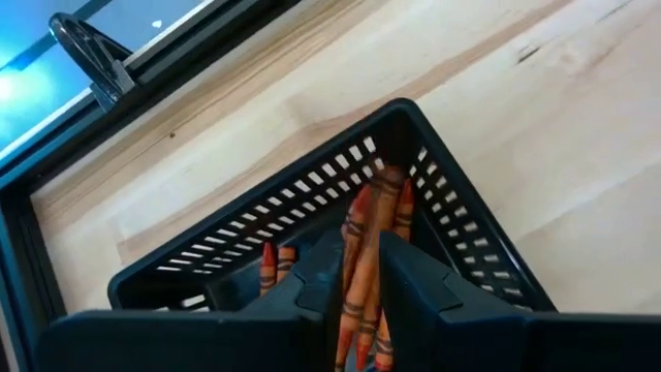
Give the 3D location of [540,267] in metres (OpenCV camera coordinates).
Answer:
(0.099, 0.037, 0.158)

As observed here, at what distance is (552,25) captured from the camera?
0.567ft

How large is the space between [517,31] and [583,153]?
0.072 meters

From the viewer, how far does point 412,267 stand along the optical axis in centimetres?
7.6

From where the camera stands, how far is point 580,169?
0.525 ft

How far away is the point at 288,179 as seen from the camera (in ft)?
0.462

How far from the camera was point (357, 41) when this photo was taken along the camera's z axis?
19.7 cm

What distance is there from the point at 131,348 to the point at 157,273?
5.51 inches

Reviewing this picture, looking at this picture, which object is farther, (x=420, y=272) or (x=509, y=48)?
(x=509, y=48)

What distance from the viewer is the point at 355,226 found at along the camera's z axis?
165mm

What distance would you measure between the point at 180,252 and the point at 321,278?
106mm

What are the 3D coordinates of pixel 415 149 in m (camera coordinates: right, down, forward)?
(0.034, -0.016, 0.139)

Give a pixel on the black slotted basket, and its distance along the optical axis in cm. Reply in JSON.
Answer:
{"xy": [453, 223], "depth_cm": 14.6}

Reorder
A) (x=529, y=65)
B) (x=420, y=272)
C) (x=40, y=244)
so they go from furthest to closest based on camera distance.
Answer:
(x=40, y=244) → (x=529, y=65) → (x=420, y=272)

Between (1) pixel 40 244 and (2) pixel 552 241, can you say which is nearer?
(2) pixel 552 241

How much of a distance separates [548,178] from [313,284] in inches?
5.81

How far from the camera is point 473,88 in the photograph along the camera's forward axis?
0.178 meters

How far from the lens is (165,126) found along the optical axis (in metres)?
0.220
